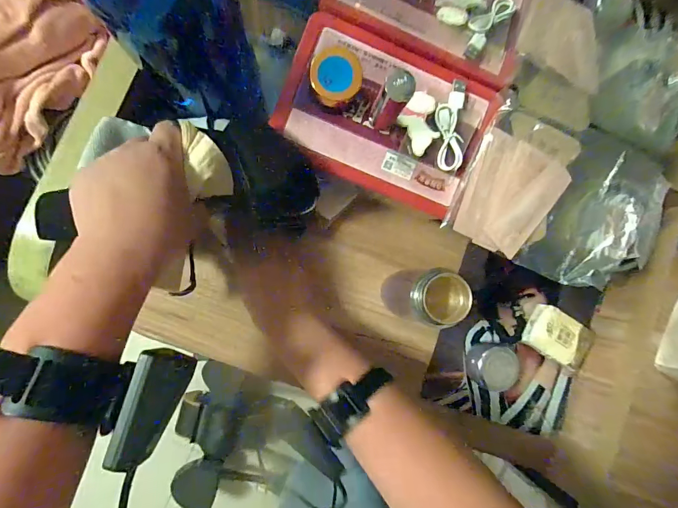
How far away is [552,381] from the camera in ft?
1.551

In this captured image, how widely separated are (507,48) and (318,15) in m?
0.185

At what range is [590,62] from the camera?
1.207ft

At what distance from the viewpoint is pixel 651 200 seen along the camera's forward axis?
348mm

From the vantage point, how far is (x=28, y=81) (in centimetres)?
46.3

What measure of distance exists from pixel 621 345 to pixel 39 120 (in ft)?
2.569

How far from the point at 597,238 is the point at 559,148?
0.100 metres

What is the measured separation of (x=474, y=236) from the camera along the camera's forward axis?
35.5 cm

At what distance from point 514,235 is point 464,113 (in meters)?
0.128

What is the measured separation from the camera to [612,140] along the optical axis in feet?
1.192

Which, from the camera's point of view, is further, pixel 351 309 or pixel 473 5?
pixel 351 309

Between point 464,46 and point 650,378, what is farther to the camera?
point 650,378

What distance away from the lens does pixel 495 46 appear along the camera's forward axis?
361 millimetres

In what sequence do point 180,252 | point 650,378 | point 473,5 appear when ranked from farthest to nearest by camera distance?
point 650,378 → point 473,5 → point 180,252

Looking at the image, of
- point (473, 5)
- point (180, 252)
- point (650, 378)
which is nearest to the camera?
point (180, 252)

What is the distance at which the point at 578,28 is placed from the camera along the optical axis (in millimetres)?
371

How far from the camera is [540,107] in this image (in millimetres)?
361

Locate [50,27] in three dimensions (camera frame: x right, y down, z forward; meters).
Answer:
(-0.357, -0.280, 0.456)

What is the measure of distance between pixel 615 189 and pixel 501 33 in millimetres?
190

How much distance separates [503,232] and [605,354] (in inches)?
9.70

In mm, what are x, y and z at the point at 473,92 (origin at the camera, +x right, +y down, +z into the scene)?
(127, -153, 349)

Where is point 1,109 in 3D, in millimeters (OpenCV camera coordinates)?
(-420, -180, 458)

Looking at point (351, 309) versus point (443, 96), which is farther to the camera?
point (351, 309)
